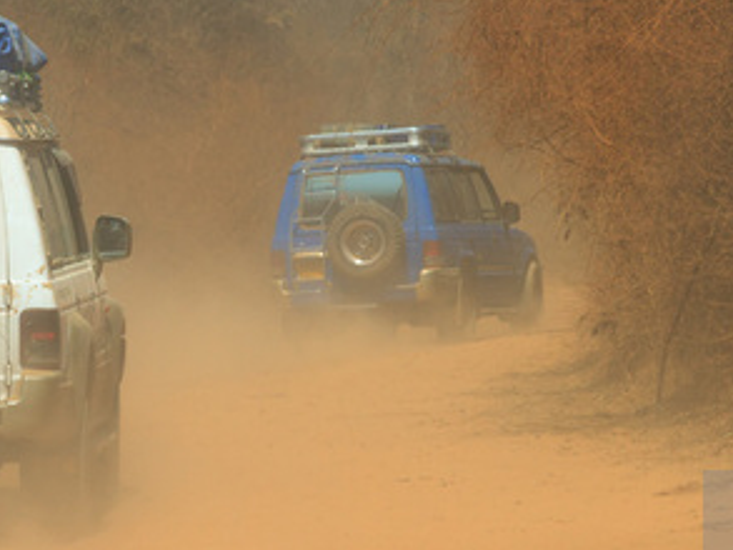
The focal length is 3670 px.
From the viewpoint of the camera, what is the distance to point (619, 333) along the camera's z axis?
27.4 meters

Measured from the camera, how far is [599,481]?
20077mm

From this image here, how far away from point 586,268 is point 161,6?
31.0 meters

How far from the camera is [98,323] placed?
18729 millimetres

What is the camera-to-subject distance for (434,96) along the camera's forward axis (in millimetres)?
26236

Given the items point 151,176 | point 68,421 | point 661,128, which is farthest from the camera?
point 151,176

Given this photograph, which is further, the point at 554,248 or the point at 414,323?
the point at 554,248

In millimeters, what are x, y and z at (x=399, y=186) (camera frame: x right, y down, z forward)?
(321, -877, 36281)

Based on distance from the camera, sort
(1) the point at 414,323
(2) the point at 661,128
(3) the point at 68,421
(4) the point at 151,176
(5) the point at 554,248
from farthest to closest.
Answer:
(5) the point at 554,248
(4) the point at 151,176
(1) the point at 414,323
(2) the point at 661,128
(3) the point at 68,421

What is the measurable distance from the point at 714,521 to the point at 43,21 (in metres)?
37.0

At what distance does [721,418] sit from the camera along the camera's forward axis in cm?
2301

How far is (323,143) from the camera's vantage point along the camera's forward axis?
3847 cm

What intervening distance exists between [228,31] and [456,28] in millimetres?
41117

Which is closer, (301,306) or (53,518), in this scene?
(53,518)

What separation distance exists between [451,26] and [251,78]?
34.0 metres

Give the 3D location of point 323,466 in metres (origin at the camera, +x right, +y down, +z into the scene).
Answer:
(-0.26, 1.16, 22.27)

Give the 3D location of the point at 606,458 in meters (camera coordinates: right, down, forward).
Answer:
(1.41, 1.08, 21.66)

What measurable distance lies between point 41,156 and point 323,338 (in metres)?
17.9

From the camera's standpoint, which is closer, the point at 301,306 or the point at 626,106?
the point at 626,106

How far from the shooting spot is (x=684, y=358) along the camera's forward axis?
2500 cm

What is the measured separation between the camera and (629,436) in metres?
23.2

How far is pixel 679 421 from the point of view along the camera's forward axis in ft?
77.4

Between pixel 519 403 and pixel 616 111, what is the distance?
6121 millimetres
